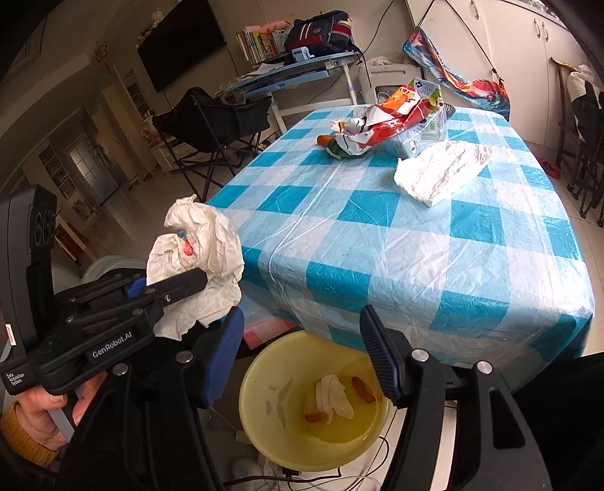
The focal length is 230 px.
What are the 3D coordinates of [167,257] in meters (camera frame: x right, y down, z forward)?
(-0.104, 0.003, 0.157)

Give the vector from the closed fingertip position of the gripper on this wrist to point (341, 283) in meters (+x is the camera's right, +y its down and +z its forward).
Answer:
(0.029, -0.013, 0.049)

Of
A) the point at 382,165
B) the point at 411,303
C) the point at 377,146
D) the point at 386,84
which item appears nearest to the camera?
the point at 411,303

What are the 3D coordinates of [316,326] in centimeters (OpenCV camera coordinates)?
(1.8, 9.1, 28.0)

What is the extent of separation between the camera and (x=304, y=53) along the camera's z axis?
800mm

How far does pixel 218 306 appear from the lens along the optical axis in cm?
16.5

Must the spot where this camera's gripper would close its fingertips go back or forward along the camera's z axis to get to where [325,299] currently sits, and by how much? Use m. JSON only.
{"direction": "forward", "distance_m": 0.077}

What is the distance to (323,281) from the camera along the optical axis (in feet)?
0.616

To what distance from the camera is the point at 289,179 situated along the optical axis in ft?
1.017

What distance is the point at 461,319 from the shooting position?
135 millimetres

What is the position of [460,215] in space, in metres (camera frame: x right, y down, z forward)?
(0.147, -0.035, 0.177)

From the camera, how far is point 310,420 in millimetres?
426

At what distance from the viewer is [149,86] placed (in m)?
1.780

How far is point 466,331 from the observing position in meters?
0.142

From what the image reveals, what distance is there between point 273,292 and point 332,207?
0.362 ft

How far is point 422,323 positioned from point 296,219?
0.523ft

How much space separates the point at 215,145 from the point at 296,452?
1.172 m

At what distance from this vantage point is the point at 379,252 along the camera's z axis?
17.9 centimetres

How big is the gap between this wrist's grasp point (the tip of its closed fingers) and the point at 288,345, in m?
0.243

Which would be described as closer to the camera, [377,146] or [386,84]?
[377,146]

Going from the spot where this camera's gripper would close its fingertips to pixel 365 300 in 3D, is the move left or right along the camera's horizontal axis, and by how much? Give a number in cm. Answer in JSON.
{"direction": "right", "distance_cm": 4.9}

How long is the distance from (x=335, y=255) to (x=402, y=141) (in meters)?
0.167

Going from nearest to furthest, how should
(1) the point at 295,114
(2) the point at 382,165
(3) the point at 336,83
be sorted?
(2) the point at 382,165, (3) the point at 336,83, (1) the point at 295,114

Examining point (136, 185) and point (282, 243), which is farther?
point (136, 185)

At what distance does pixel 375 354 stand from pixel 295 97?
1812 mm

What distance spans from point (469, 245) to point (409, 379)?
0.463 ft

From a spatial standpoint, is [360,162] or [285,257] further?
[360,162]
